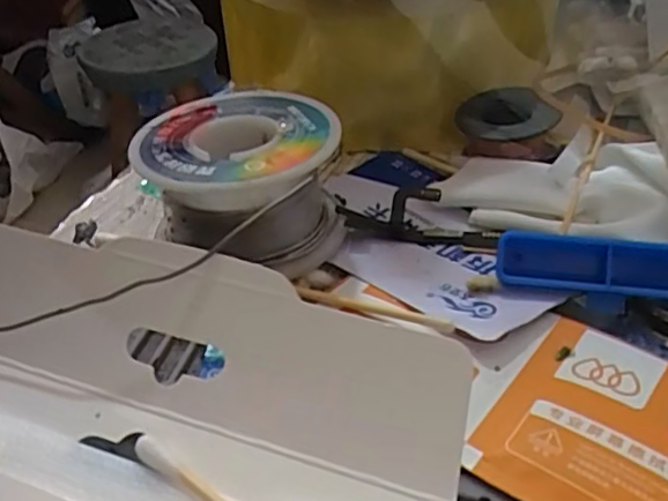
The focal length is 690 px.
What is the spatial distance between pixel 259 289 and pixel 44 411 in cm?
5.0

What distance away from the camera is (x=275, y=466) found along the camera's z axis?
0.417 ft

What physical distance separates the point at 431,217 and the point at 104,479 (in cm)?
11.6

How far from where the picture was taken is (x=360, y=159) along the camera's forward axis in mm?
229

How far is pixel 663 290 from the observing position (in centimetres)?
16.1

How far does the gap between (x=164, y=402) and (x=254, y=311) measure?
26 millimetres

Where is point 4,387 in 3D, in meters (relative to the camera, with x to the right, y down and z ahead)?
(-0.069, 0.029, 0.144)

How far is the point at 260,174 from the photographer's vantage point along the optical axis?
163 millimetres

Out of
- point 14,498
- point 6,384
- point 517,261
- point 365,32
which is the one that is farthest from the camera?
point 365,32

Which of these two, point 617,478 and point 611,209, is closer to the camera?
point 617,478

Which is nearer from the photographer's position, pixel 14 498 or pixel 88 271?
pixel 14 498

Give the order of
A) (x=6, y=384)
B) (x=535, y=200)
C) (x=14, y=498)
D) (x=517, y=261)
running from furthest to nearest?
(x=535, y=200) → (x=517, y=261) → (x=6, y=384) → (x=14, y=498)

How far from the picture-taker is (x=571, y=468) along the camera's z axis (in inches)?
5.00

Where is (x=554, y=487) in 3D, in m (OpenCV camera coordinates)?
(0.040, 0.043, 0.125)

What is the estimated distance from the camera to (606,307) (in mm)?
163

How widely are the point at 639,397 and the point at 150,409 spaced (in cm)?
9.9

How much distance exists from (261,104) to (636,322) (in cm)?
11.5

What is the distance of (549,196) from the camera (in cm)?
19.0

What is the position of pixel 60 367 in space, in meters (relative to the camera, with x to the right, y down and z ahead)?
(-0.057, 0.025, 0.144)

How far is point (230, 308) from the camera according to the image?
0.448ft

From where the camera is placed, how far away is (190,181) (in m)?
0.161

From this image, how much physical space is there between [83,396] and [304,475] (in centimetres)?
5.0
